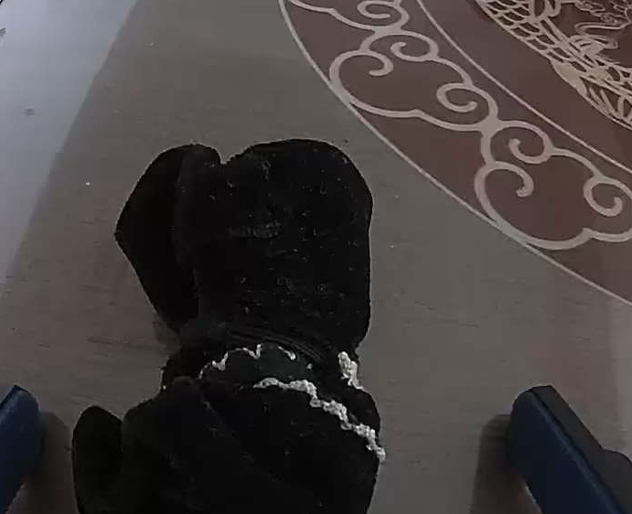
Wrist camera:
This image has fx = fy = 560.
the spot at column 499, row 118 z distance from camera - 16.9cm.
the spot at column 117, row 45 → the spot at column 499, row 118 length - 13.3cm.
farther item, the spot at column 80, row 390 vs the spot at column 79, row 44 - The spot at column 79, row 44.
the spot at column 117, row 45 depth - 18.0cm.
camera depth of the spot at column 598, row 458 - 8.3cm.
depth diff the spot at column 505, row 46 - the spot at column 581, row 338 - 6.2cm.
